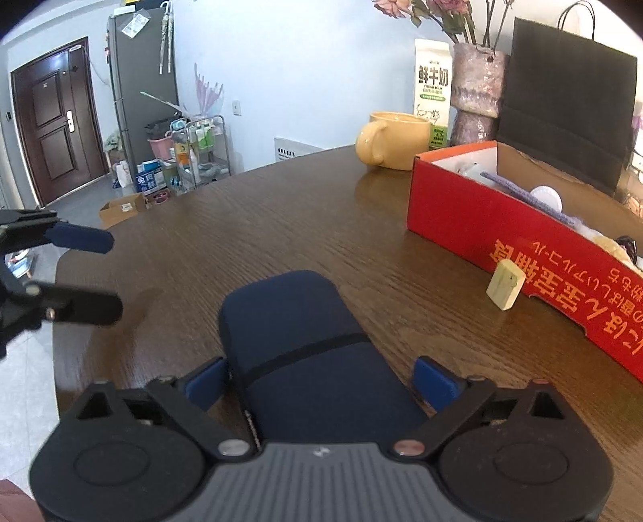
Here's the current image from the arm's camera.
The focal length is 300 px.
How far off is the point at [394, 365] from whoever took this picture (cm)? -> 16.4 centimetres.
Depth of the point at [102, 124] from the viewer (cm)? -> 273.9 centimetres.
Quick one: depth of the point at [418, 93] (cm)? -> 47.1 centimetres.
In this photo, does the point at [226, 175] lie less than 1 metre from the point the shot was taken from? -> No.
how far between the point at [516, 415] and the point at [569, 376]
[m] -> 0.145 metres.
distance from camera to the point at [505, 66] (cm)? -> 36.6 centimetres.
